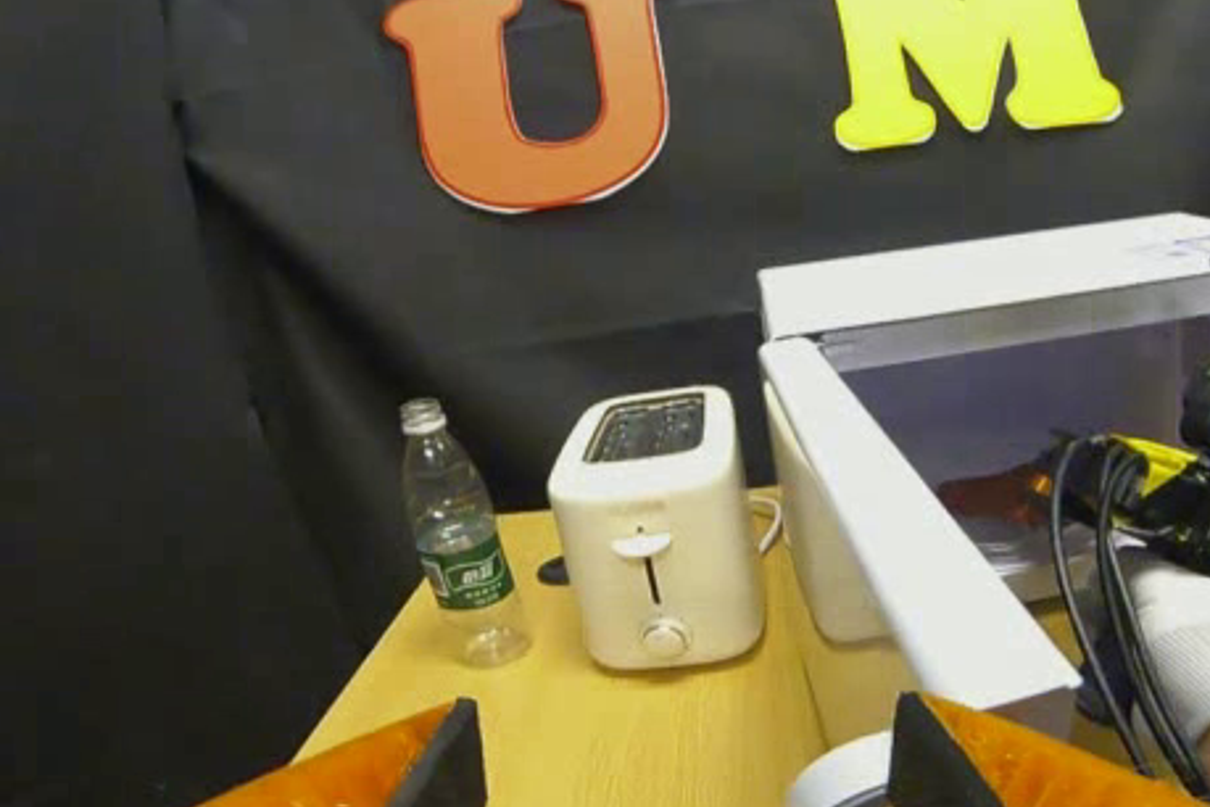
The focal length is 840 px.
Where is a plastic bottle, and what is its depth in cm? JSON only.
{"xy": [449, 499], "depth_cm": 50.8}
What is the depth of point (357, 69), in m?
0.780
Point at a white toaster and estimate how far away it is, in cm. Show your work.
Location: (647, 481)
Edge pixels: (562, 546), (746, 516)
Span in the image = sqrt((746 - 562)**2 + (546 - 516)**2) = 186 px
Physical span ~ 11.4 cm
Distance from the camera = focal length * physical span / span in the image = 840 * 11.4 / 186 = 51.5 cm
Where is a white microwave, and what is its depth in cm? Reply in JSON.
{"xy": [963, 349], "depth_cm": 44.7}
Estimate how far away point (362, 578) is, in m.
0.884
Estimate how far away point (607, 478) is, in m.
0.493
